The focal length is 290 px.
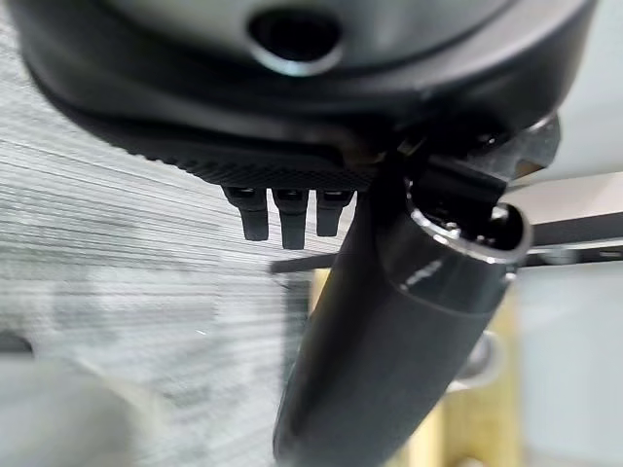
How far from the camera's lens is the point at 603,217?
0.818 feet

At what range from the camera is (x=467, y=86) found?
0.152 feet

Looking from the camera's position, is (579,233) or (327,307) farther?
(579,233)

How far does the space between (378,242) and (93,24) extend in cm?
5.5

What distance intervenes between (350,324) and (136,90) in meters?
0.059

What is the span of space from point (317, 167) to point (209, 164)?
0.082ft

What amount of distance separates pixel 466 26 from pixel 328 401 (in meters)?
0.080

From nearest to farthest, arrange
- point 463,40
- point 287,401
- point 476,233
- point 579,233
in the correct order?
point 463,40, point 476,233, point 287,401, point 579,233

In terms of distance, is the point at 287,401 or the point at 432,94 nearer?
the point at 432,94

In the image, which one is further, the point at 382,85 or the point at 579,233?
the point at 579,233

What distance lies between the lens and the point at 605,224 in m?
0.248

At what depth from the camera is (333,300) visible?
2.82 inches

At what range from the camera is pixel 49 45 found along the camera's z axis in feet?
0.136

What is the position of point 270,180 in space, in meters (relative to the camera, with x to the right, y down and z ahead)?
(-0.015, -0.017, 0.078)

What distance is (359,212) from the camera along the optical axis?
6.9cm

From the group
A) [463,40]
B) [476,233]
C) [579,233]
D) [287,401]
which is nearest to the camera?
[463,40]

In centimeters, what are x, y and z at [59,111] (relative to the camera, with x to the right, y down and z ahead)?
(-5.0, -2.5, 5.5)

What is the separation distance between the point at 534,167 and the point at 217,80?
2.49 inches

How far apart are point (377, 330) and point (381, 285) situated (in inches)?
0.42

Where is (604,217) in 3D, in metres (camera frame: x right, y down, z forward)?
(0.235, -0.024, 0.249)

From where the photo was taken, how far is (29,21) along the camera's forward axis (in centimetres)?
4.0

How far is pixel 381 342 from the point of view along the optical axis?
65 millimetres

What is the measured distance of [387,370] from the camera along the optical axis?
0.067 meters
